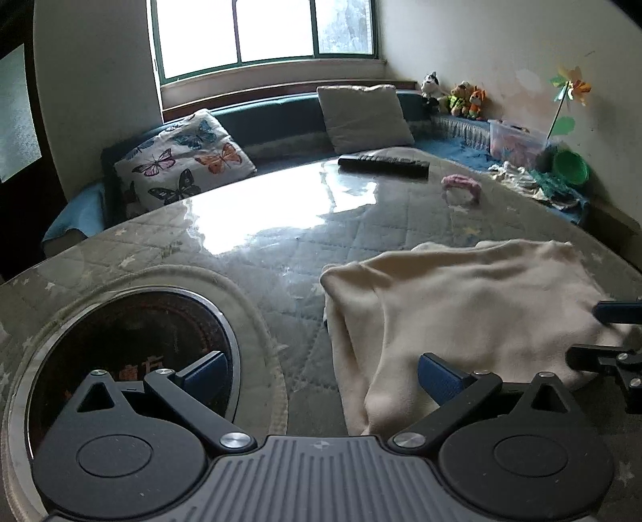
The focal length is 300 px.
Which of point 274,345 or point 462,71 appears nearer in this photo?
point 274,345

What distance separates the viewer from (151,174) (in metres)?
1.192

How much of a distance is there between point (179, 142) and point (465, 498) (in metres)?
1.652

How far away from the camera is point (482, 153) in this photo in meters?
1.597

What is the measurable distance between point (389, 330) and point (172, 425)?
15.1cm

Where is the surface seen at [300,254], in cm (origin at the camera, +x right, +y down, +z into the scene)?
(-2.4, -2.9, 31.1)

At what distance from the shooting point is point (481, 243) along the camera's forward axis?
0.919 ft

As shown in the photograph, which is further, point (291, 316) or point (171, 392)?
point (291, 316)

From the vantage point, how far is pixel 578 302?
19.1 cm

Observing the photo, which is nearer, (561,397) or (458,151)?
(561,397)

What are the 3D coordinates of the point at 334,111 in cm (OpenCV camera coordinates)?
(6.7, -109.2, 168.3)

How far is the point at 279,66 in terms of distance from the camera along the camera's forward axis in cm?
202.8

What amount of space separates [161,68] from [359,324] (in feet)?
8.863

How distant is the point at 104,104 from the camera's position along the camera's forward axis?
3.876ft

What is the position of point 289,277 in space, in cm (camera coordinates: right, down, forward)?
(-3.2, -0.5, 28.2)

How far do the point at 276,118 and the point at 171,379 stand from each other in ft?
6.161

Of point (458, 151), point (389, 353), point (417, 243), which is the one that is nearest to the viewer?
point (389, 353)

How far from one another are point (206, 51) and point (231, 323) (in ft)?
8.774

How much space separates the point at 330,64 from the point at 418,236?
8.801ft

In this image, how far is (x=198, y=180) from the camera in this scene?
1.280 m

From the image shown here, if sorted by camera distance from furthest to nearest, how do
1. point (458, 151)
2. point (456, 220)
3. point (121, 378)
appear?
point (458, 151), point (456, 220), point (121, 378)

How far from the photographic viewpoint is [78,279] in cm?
31.4

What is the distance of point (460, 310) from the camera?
200mm
